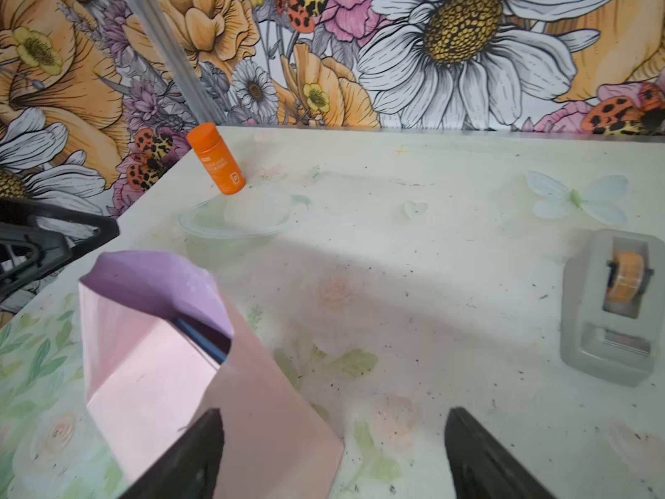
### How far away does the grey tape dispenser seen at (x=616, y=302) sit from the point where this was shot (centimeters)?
Depth: 22.8 centimeters.

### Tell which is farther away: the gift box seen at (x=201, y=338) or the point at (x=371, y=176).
The point at (x=371, y=176) is farther.

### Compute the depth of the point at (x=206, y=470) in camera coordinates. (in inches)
The camera is 3.0 inches from the point at (x=206, y=470).

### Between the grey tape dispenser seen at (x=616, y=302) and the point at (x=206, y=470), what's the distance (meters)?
My estimate is 0.313 meters.

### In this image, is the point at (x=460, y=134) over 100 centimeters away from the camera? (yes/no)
No.

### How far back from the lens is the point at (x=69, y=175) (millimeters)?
572 millimeters, roughly.

